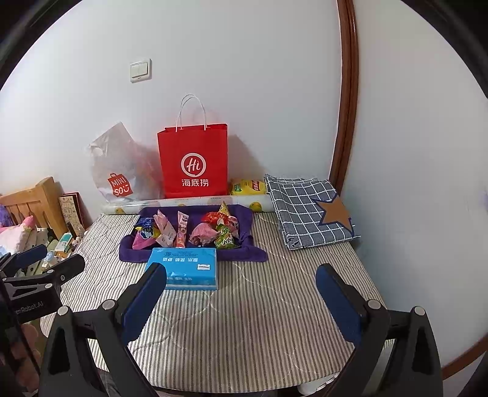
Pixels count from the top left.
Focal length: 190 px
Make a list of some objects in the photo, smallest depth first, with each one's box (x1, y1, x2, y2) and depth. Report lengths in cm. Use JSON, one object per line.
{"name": "blue box", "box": [145, 248, 218, 290], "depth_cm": 36.6}
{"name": "purple cloth", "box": [119, 205, 268, 263], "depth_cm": 45.5}
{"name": "snack packet", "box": [132, 218, 161, 249], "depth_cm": 45.6}
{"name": "snack packet", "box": [215, 224, 237, 249], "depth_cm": 46.3}
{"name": "snack packet", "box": [189, 223, 218, 246], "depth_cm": 46.3}
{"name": "white light switch", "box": [130, 59, 151, 82], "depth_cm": 47.3}
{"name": "snack packet", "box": [153, 210, 177, 247], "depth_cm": 47.4}
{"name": "snack packet", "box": [201, 212, 228, 228], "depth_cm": 49.5}
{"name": "snack packet", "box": [228, 215, 239, 238], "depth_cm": 52.6}
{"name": "white plastic bag", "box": [88, 122, 160, 203], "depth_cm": 53.0}
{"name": "snack packet", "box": [175, 211, 188, 248], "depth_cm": 54.6}
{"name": "red paper bag", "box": [158, 94, 228, 198], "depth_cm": 58.1}
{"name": "folded checkered cloth", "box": [265, 174, 360, 249], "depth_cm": 58.9}
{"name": "yellow snack bag", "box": [231, 180, 266, 195], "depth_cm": 70.1}

